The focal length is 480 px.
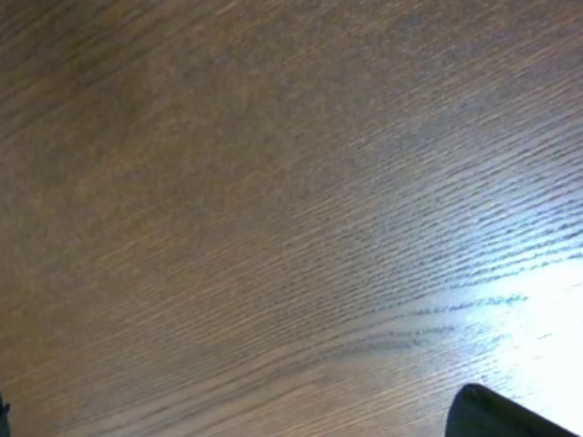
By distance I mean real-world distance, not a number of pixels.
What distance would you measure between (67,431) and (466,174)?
235 mm

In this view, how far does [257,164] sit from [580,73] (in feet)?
0.433

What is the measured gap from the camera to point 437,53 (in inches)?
7.83

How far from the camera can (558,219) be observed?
8.64 inches

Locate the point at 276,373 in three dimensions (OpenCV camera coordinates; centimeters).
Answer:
(-0.8, 7.6, 23.3)

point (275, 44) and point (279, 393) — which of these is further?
point (279, 393)

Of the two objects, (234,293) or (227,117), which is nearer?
(227,117)

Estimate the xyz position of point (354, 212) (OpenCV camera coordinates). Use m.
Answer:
(0.027, -0.002, 0.214)

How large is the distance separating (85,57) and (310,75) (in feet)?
0.308

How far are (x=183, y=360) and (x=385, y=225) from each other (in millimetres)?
116

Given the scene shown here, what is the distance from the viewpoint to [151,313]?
0.221 meters

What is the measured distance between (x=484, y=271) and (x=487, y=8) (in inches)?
4.29

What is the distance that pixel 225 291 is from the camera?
220 mm

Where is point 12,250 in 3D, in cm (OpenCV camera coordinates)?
(-13.3, 1.5, 20.9)

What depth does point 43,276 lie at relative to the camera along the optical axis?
21.3 centimetres

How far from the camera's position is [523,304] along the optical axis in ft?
0.753

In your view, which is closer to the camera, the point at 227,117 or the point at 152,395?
the point at 227,117

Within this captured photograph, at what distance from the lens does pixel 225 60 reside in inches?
7.65

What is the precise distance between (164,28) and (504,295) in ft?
0.621

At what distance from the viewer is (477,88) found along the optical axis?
203 millimetres

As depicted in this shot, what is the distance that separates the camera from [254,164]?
206 millimetres
